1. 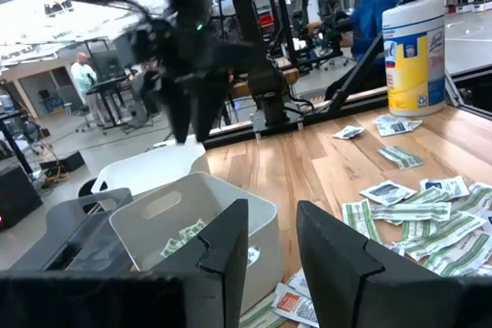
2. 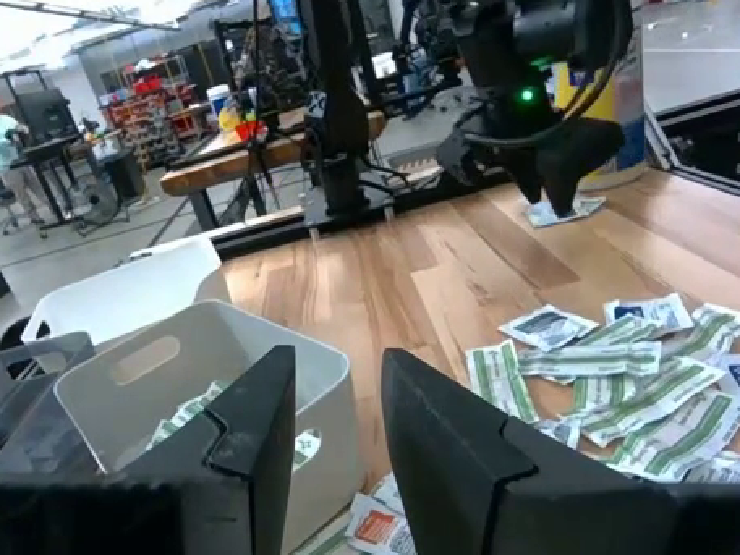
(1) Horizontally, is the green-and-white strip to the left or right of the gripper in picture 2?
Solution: right
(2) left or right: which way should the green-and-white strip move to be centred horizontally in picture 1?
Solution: left
